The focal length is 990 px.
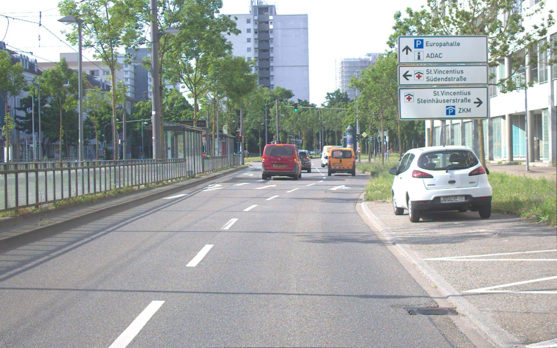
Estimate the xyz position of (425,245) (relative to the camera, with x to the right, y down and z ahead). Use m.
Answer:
(2.38, 1.19, 15.87)

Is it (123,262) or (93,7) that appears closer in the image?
(123,262)

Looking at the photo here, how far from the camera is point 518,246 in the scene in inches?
585

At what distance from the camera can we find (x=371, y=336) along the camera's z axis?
27.6 ft

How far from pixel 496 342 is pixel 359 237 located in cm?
945

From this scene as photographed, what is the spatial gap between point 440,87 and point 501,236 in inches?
560

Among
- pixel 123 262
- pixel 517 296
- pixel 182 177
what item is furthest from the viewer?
pixel 182 177

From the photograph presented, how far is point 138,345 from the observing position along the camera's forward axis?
7.78 metres

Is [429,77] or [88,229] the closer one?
[88,229]

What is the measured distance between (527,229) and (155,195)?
14.6 meters

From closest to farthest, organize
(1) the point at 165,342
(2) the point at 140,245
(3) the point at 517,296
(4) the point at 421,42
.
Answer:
(1) the point at 165,342 < (3) the point at 517,296 < (2) the point at 140,245 < (4) the point at 421,42

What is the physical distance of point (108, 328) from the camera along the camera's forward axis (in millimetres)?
8511

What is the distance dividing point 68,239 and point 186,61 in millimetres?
44181

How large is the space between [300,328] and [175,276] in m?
3.58

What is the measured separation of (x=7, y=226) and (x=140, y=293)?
6981 millimetres

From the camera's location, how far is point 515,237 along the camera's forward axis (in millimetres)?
16087

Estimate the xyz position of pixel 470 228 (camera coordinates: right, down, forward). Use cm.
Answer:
(353, 105, 1805)

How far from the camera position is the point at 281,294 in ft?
35.1

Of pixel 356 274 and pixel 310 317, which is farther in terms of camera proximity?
pixel 356 274

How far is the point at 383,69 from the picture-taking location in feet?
187

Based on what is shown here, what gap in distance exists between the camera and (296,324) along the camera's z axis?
8826 mm

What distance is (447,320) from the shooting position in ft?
30.5

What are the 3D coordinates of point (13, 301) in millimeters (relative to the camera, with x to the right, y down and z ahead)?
(-2656, 1319, 10047)
